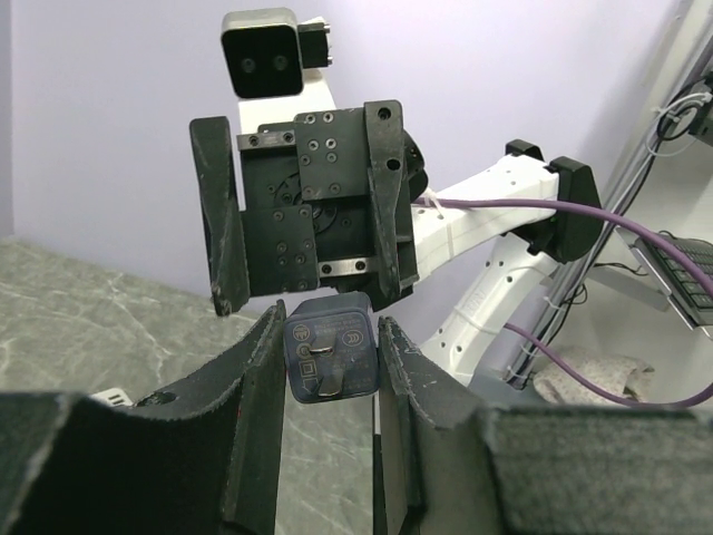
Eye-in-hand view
The point at [215, 339] has a depth from the camera of 0.710 m.
The z-distance from the camera to the point at [132, 397] is 0.553 m.
Of the two, the point at [345, 276] and the point at [163, 119], the one nearest the camera is the point at [345, 276].
Looking through the camera, the point at [99, 77] is about 0.697 m away.
The estimated depth of the point at [636, 69] from the camera is 0.633 m.
